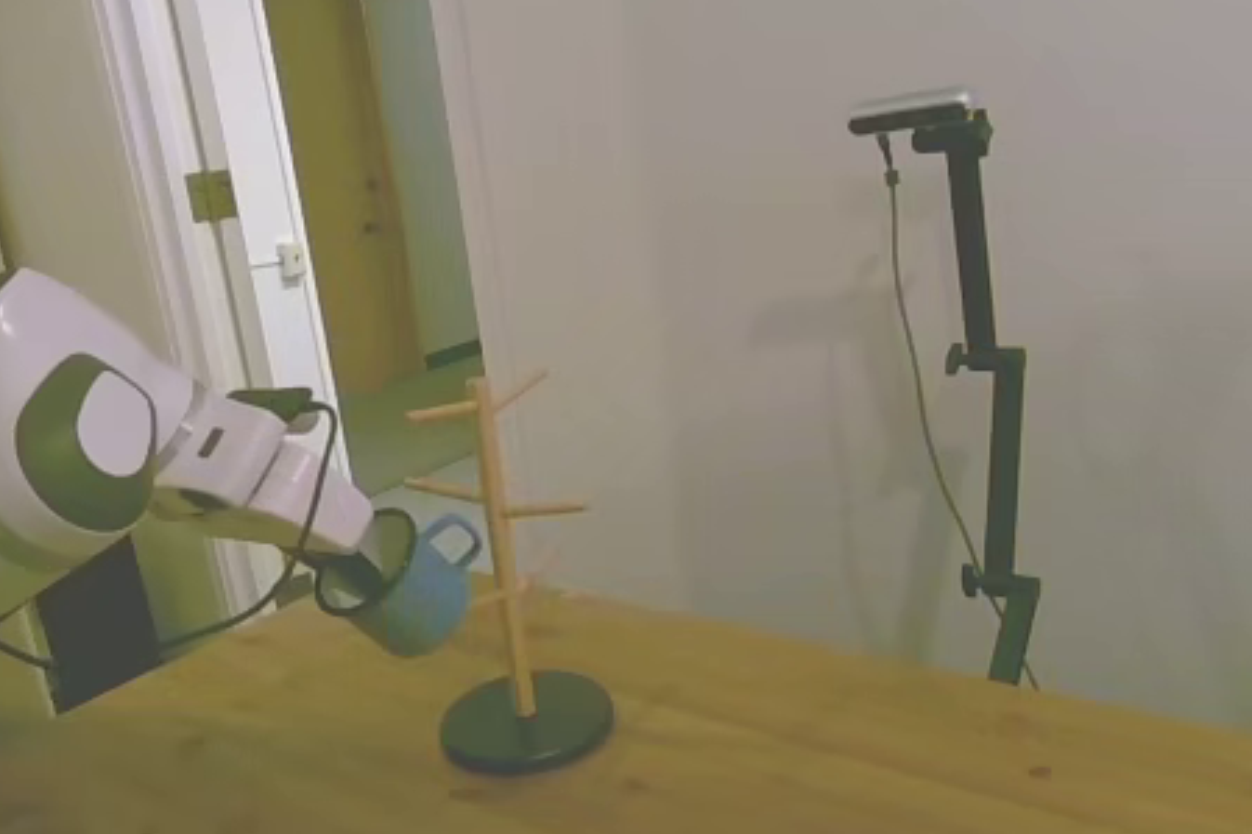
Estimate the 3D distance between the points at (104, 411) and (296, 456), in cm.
12.2
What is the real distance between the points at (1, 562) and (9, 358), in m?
0.110
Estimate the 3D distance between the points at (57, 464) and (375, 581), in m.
0.299
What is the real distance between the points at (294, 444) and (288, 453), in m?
0.006
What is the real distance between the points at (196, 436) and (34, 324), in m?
0.115
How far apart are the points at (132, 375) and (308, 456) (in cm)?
11.3
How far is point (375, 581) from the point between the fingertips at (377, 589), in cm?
1.5
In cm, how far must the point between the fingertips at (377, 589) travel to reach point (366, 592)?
1.9
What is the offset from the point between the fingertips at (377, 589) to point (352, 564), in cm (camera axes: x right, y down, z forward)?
-1.3, -2.3, -3.3
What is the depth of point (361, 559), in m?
0.806
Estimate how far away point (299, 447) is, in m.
0.684
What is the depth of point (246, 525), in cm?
74.5
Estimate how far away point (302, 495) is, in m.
0.675
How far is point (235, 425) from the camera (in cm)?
68.0
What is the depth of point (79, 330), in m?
0.629
